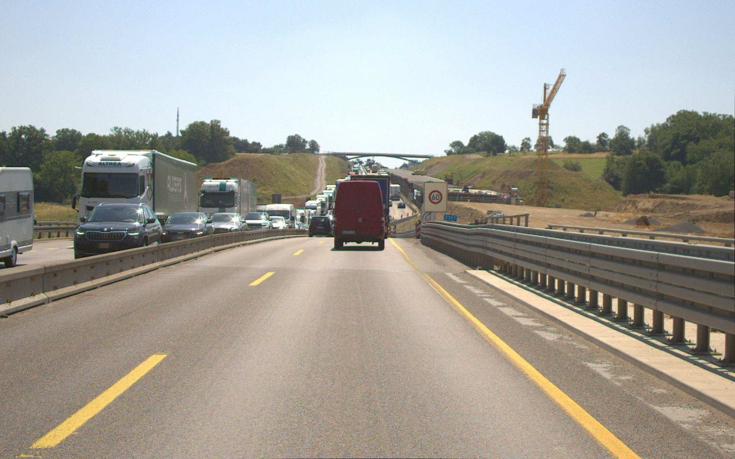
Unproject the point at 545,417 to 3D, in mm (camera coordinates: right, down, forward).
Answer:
(1342, 1427, 9772)

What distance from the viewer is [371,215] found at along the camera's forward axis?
49185 millimetres

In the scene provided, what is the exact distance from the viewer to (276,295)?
22.7 metres

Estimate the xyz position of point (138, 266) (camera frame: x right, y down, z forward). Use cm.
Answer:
(-486, 88, 2818)

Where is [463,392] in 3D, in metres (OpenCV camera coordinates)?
(0.84, 1.41, 11.15)

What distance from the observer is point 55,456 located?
26.7ft

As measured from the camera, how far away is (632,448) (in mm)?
8496

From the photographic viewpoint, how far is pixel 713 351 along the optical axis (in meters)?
13.4

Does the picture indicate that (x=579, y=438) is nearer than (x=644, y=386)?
Yes

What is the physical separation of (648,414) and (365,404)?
7.20 feet

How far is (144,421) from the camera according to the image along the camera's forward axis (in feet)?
30.9

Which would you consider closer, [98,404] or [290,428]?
[290,428]

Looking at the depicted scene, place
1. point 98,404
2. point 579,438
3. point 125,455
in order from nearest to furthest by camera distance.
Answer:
point 125,455
point 579,438
point 98,404

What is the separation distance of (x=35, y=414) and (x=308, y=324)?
26.1 ft

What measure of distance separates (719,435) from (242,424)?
335 centimetres

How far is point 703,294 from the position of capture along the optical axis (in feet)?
42.1

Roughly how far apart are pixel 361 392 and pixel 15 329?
22.5 ft

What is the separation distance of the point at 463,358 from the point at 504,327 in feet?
11.8

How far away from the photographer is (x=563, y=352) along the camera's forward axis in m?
14.4

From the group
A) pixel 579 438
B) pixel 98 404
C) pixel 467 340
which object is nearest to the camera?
pixel 579 438

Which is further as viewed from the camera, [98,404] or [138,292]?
[138,292]

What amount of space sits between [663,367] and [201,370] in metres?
4.39

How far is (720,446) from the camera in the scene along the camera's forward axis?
28.4 ft
